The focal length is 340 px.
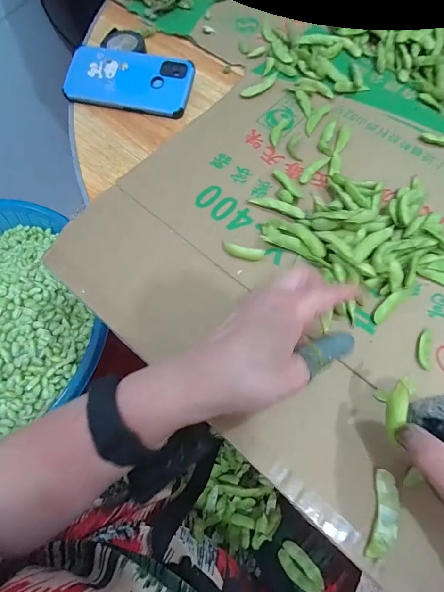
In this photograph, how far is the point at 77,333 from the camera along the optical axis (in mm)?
464

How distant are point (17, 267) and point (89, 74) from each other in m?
0.276

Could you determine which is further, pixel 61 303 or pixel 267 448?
pixel 61 303

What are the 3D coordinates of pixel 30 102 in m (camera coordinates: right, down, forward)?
(-0.539, -0.547, 0.962)

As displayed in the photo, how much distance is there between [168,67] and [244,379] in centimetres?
41.4

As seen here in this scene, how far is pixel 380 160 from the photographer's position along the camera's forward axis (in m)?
0.388

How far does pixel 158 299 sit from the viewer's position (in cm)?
32.9

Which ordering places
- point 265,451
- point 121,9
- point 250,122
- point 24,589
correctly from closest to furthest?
point 24,589 → point 265,451 → point 250,122 → point 121,9

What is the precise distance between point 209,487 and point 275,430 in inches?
9.79

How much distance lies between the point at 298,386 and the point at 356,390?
0.319 feet

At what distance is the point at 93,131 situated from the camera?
426 mm

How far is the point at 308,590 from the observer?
15.39 inches

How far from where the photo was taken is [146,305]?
1.074 ft

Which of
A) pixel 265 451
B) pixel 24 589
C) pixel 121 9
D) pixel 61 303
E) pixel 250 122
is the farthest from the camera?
pixel 121 9

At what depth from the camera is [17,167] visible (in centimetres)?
99.9

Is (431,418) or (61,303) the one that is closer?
(431,418)

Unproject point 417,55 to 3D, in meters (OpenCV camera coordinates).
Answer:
(0.241, -0.297, 0.421)

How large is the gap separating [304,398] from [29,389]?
36.1 cm

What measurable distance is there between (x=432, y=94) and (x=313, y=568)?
58.2 cm

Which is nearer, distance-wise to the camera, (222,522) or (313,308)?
(313,308)

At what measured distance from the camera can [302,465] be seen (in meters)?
0.275

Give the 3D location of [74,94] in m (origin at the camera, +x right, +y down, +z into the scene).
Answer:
(-0.190, -0.260, 0.440)

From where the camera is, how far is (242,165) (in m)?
0.392
